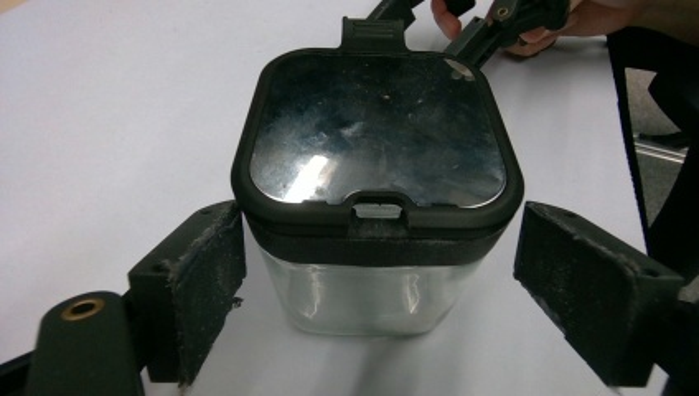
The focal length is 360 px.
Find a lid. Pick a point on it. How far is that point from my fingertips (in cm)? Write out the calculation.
Where the fingertips would meet: at (380, 221), depth: about 11.4 cm
Lid: at (375, 139), depth: about 9.9 cm
Forward = object depth - fingertip depth = 9.9 - 11.4 = -1.5 cm
Right of the fingertips: about -0.3 cm
Down from the fingertips: about -2.4 cm
Distance = sqrt(forward^2 + right^2 + down^2) = sqrt((-1.5)^2 + (-0.3)^2 + (-2.4)^2) = 2.8 cm
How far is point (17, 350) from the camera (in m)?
0.147
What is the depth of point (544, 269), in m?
0.086
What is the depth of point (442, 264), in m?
0.096
